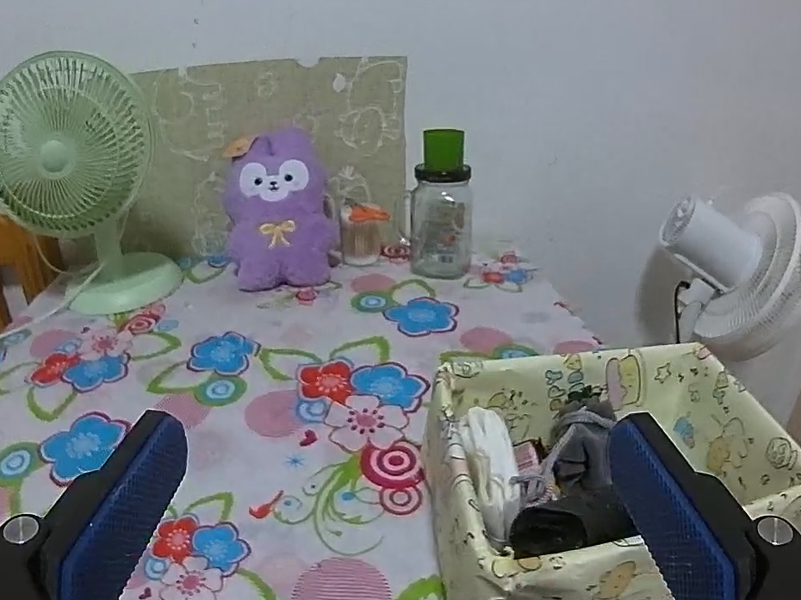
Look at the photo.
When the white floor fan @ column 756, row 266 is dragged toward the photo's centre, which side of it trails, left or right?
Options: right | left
right
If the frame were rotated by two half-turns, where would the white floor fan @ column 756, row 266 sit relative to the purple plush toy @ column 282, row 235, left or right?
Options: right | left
right
